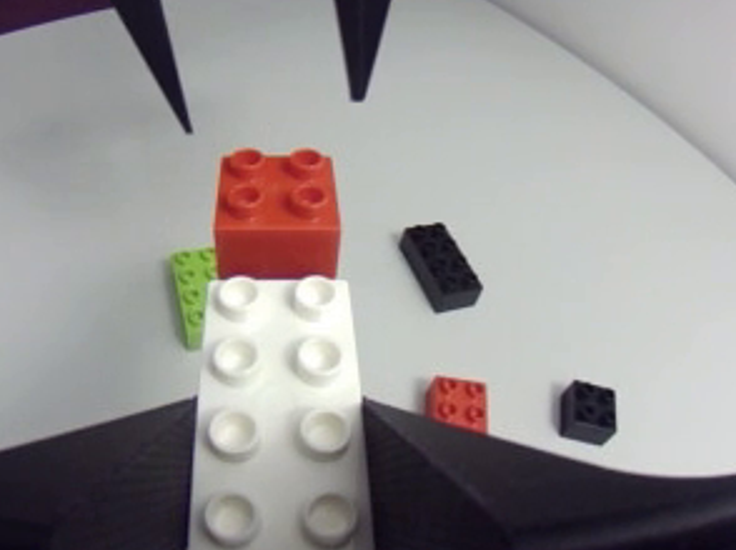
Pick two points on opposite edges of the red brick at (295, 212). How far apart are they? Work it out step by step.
Physical size ≈ 3.3 cm
Edge pixels: (216, 212), (339, 212)
Apparent size = 339 - 216 = 123 px
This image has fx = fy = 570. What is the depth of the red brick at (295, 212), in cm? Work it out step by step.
Distance = focal length * physical size / apparent size = 570 * 3.3 / 123 = 15.3 cm
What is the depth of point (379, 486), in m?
0.091
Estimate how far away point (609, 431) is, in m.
0.288
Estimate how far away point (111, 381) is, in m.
0.309
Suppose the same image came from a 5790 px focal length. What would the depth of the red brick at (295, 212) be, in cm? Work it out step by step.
Distance = focal length * physical size / apparent size = 5790 * 3.3 / 123 = 155.3 cm
